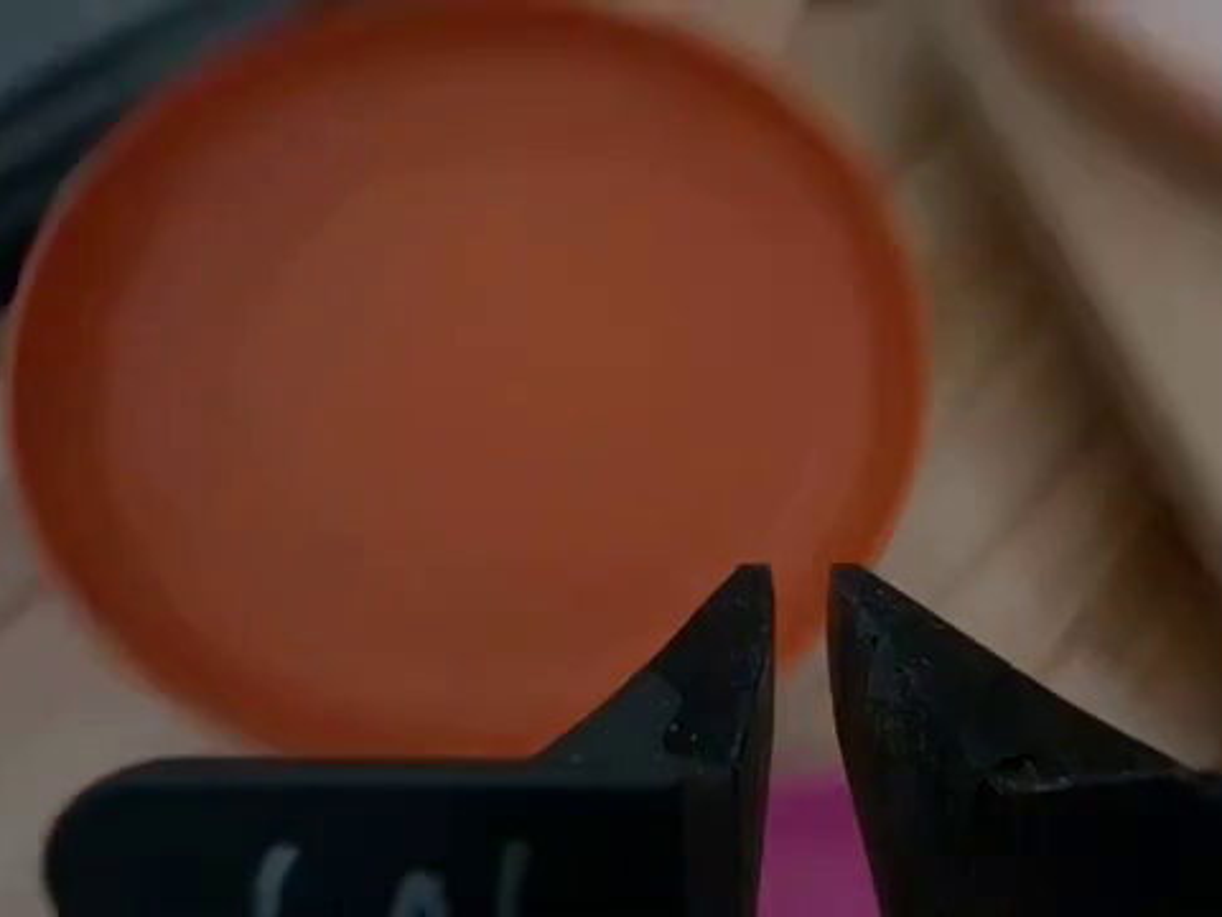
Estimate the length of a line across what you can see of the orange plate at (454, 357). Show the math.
Physical size ≈ 20.0 cm
Edge pixels: (8, 378), (922, 378)
Size in the image = 922 - 8 = 914 px
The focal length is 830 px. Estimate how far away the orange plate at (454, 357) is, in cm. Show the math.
Distance = focal length · physical size / size in the image = 830 · 20.0 / 914 = 18.2 cm
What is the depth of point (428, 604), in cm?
17.8
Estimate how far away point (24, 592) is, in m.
0.173
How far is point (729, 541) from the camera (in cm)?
19.1
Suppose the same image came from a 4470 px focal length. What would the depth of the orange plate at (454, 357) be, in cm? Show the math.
Distance = focal length · physical size / size in the image = 4470 · 20.0 / 914 = 97.8 cm
